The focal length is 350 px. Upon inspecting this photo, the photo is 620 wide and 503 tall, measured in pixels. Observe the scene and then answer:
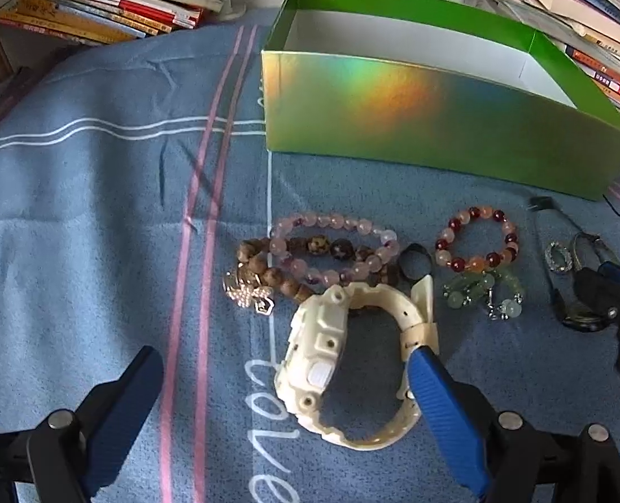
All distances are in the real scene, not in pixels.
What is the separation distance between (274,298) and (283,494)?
86mm

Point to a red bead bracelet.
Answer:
[476, 239]

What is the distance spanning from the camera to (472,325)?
0.158 meters

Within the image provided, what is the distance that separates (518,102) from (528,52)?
9.30 inches

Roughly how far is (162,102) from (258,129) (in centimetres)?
10.0

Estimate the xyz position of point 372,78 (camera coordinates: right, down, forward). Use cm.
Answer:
(3.5, -9.3, 16.8)

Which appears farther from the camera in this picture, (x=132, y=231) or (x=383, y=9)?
(x=383, y=9)

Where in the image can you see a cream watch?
[344, 354]

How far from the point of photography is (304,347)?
11.0 centimetres

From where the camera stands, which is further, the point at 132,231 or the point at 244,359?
the point at 132,231

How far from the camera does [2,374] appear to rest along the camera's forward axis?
12.2cm

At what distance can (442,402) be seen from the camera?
0.084 metres

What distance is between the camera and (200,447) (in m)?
0.119

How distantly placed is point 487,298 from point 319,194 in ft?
0.364

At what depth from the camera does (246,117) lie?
24.4cm

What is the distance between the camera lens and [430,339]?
128mm

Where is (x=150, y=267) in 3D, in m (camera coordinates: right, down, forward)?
(-0.083, 0.008, 0.167)

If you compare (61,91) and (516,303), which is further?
(61,91)

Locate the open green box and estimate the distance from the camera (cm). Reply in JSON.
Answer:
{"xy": [426, 106], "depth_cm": 17.9}

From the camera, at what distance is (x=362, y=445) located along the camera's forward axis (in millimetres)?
118
